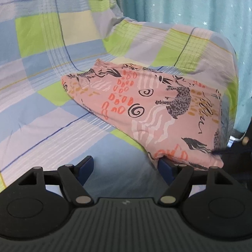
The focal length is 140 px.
Question: Is the gap between the camera and the pink patterned garment at (148, 108) smaller than 330 millimetres?
Answer: Yes.

Question: What is the distance between the camera and the turquoise curtain at (216, 19) (mm)? Number only.
Answer: 428

Question: depth from camera for the checked bedsheet at (32, 87)
I need it in mm. Number only.
Answer: 359

Question: Estimate how far from the lens the surface at (13, 118) is. I need it in mm. Number only.
Answer: 255

